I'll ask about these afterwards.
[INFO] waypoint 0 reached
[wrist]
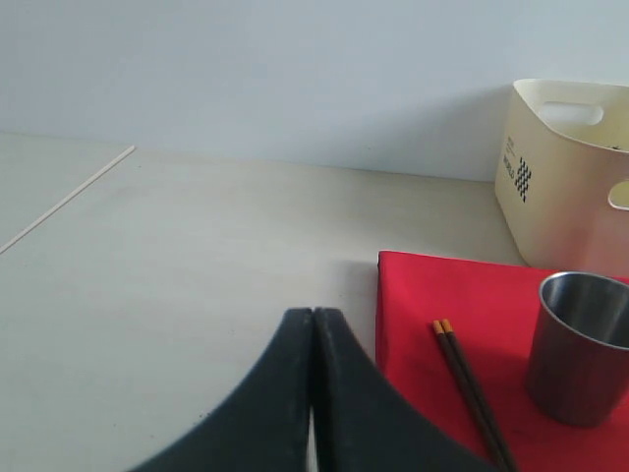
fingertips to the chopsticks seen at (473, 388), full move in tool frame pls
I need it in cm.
Estimate: 10.3 cm to the right, 14.7 cm down and 15.8 cm forward.
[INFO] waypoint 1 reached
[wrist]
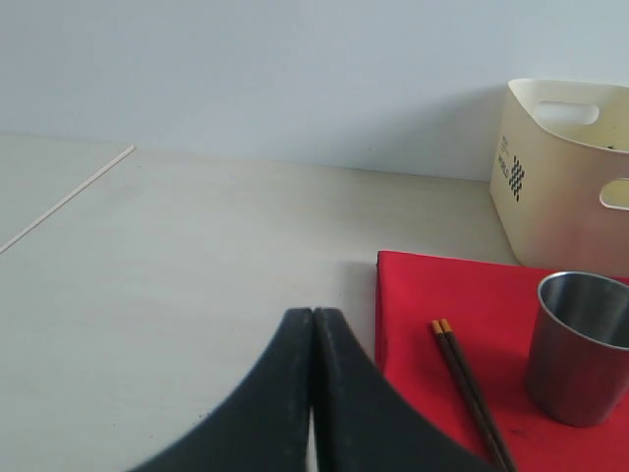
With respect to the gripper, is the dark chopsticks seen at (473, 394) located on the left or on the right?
Going by the photo, right.
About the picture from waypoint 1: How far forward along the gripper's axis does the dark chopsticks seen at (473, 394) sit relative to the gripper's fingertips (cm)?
Approximately 16.7 cm.
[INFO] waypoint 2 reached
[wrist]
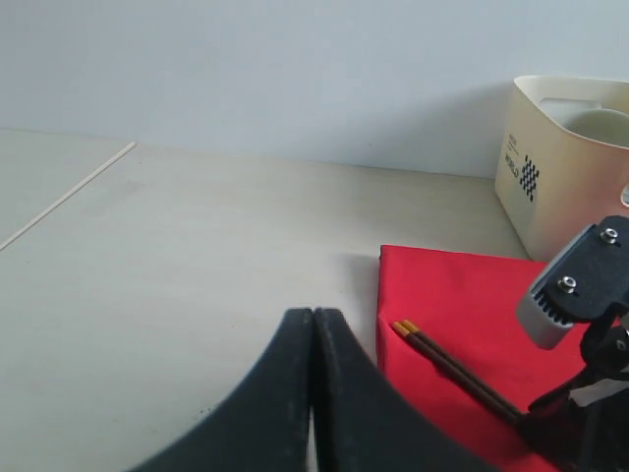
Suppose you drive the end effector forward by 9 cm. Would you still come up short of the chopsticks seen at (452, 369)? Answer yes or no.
yes
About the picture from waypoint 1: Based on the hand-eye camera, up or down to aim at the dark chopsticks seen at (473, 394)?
It's down.
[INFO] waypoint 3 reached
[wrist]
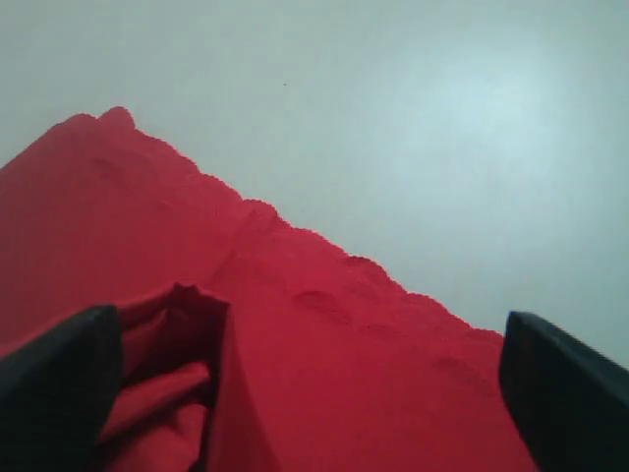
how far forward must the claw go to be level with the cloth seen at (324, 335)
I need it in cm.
That'd be 9.8 cm.
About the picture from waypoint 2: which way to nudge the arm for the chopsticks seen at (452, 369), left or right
Right, no doubt.
